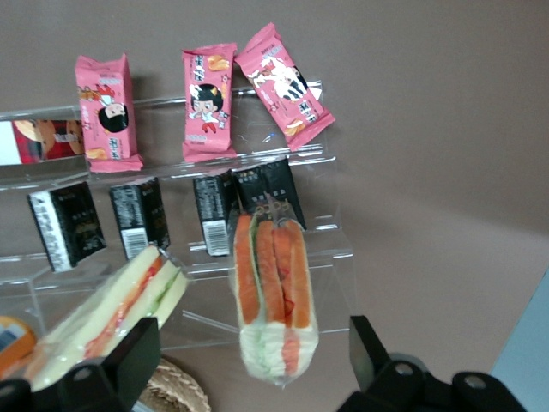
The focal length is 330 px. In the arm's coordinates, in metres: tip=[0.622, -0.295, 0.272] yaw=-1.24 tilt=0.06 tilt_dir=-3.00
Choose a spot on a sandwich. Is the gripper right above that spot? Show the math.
Sandwich: at (274, 292)
Spot straight below the gripper: (264, 269)
Offset right in the image ≈ 0.007 m
Offset up in the image ≈ -0.009 m
Image right, in the arm's axes = (cos(yaw), sin(yaw)) = (cos(-1.24), sin(-1.24)) = (0.325, -0.946)
Image up, in the arm's axes = (-sin(yaw), cos(yaw)) = (0.946, 0.325)
Move = offset right × image right + offset up × image up = 0.007 × (0.325, -0.946) + (-0.009) × (0.946, 0.325) = (-0.006, -0.010) m
Target = tip + move = (0.622, -0.295) + (-0.006, -0.010) = (0.616, -0.305) m
Length of the move = √((-0.006)² + (-0.010)²) = 0.012 m
Lined up (within 0.02 m)? 0.012 < 0.02, so yes
